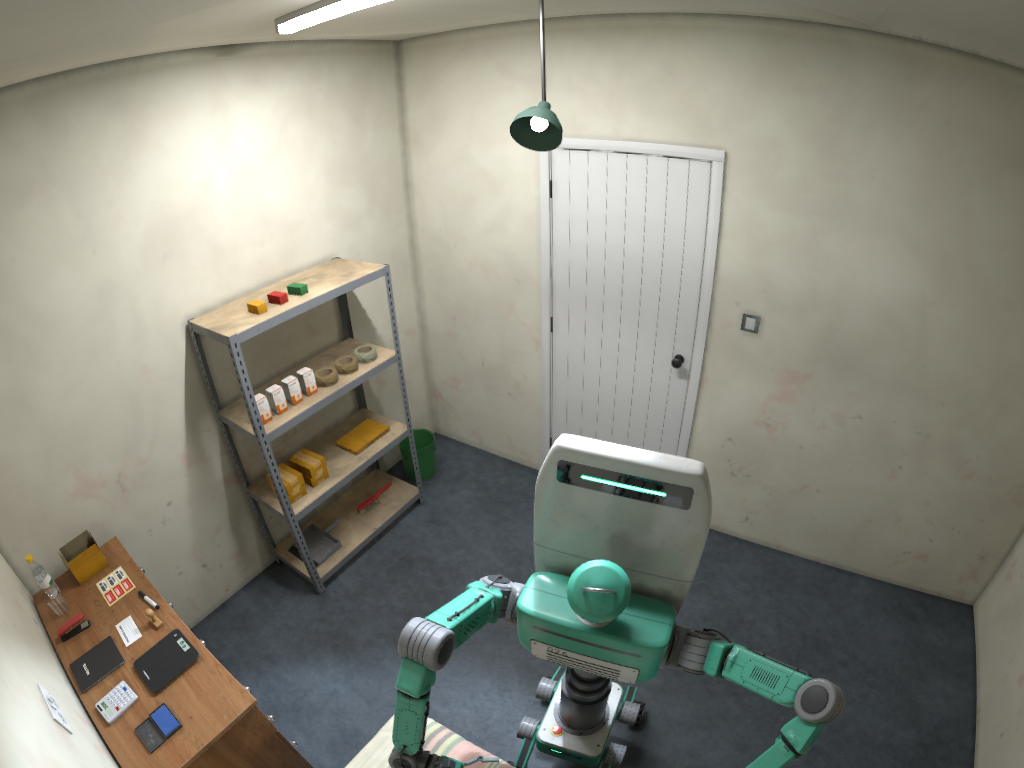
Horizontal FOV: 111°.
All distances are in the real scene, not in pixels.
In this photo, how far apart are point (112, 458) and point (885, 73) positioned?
137.75 inches

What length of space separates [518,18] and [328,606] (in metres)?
3.057

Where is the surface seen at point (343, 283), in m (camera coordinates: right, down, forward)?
(-0.749, -0.447, 2.250)

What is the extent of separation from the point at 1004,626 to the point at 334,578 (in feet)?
11.686

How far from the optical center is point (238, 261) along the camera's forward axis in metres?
2.152

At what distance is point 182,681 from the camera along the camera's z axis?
1.266 metres

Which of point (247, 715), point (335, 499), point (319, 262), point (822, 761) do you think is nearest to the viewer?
point (247, 715)

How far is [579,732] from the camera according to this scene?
60.49 inches

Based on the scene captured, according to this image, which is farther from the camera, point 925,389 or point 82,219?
point 925,389

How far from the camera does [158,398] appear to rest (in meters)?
1.952

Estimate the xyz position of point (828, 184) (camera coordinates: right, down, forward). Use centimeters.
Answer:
(128.6, -81.0, 178.6)

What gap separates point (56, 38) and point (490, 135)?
6.753ft

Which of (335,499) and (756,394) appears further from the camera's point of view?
(335,499)

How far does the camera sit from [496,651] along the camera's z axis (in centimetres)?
226.5

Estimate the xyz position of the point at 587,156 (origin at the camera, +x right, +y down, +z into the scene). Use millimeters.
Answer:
(354, -1067, 2316)

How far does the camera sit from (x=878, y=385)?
2008mm

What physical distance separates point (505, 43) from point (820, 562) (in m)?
3.238

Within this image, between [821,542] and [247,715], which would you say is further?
[821,542]

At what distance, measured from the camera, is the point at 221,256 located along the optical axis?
6.784 feet

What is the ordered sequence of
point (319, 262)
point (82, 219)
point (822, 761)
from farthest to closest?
point (319, 262), point (822, 761), point (82, 219)

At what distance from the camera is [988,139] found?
1300 mm

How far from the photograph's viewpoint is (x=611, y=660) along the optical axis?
1.201 metres

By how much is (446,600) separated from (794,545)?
6.351 ft
